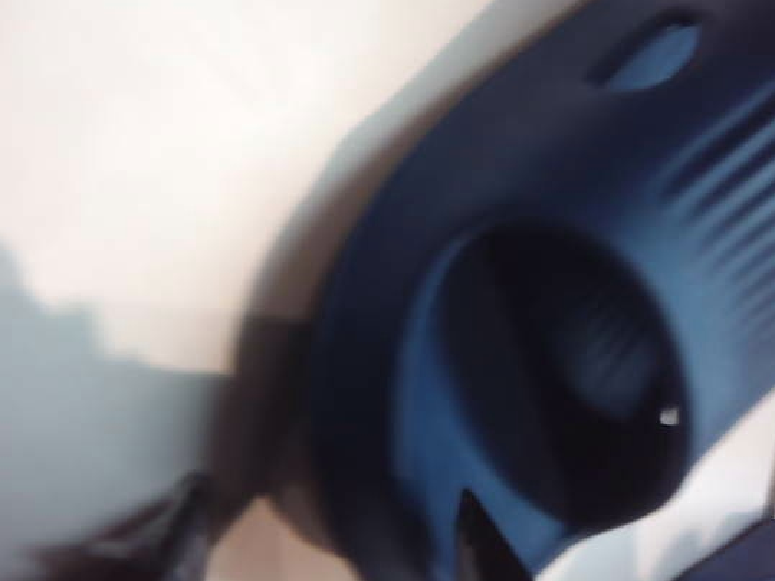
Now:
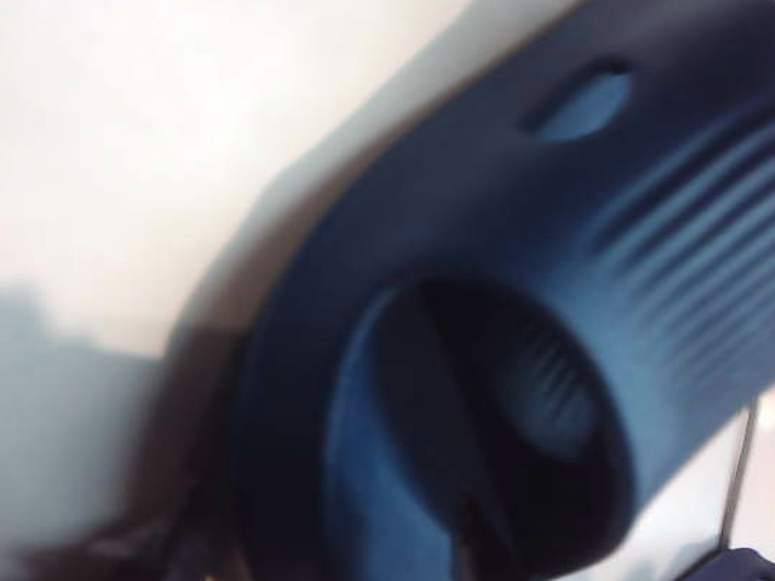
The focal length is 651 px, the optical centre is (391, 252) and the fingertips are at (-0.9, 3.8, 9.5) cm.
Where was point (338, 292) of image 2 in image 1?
[409, 246]
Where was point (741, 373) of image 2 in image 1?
out of view
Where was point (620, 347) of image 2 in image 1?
[687, 292]
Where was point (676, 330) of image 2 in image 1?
[743, 277]
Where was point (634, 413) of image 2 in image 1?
[698, 359]
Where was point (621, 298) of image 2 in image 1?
[691, 243]
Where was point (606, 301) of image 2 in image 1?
[675, 246]
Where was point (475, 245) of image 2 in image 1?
[543, 190]
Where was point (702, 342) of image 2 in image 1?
[767, 292]
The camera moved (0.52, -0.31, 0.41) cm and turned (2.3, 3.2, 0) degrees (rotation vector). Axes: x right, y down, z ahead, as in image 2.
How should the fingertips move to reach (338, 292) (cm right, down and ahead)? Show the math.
Same point in image 1: (409, 246)
Lens distortion: small
Without the rotation = (409, 246) rotated by (-2.3, -3.2, 0) degrees = (373, 272)
Disparity in x = 373 - 338 = 35 px
Pixels from centre = 373 - 391 = -18 px
Depth = (focal length * move right - pixels from centre * move ahead) / disparity = (651 * 0.52 - (-18) * 0.41) / 35 = (338.52 - (-7.38)) / 35 = 345.9 / 35 = 9.9 cm
Right of the camera = (x - centre x) * depth / focal length = (338 - 391) * 9.9 / 651 = -0.8 cm
Down from the camera = (y - centre y) * depth / focal length = (292 - 252) * 9.9 / 651 = 0.6 cm
Offset = (right, down, depth) - fingertips = (-0.8, 0.6, 9.9) - (-0.9, 3.8, 9.5) = (0.1, -3.2, 0.4) cm
Between the fingers? no
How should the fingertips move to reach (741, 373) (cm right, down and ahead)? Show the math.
Same point in image 1: out of view, so can't triangulate
Depth by eye: about 13.4 cm
Right of the camera = (x - centre x) * depth / focal length = (741 - 391) * 13.4 / 651 = 7.2 cm
Down from the camera = (y - centre y) * depth / focal length = (373 - 252) * 13.4 / 651 = 2.5 cm
Offset = (right, down, depth) - fingertips = (7.2, 2.5, 13.4) - (-0.9, 3.8, 9.5) = (8.1, -1.3, 3.9) cm
Between the fingers? no
